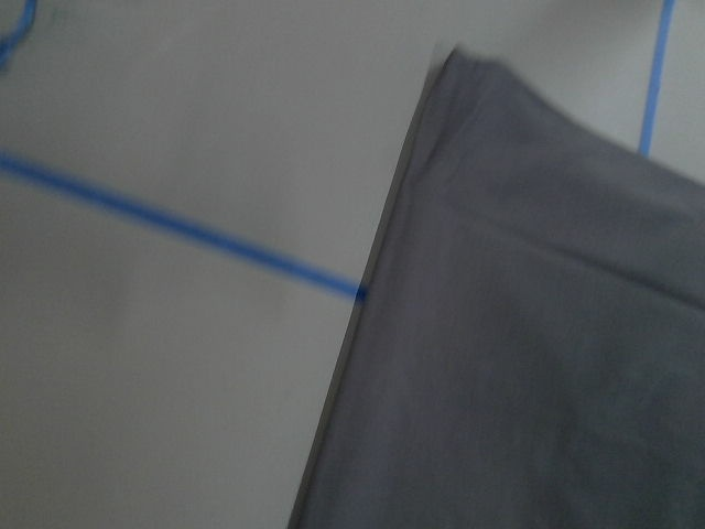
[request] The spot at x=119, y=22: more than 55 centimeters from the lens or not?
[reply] no
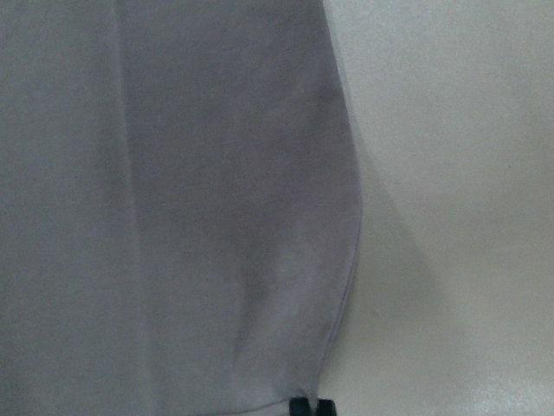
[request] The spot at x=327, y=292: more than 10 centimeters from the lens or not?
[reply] yes
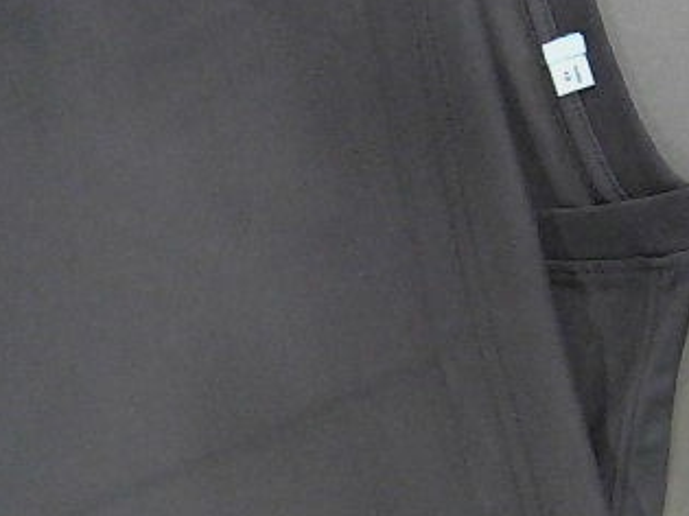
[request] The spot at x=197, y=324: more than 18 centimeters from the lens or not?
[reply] yes
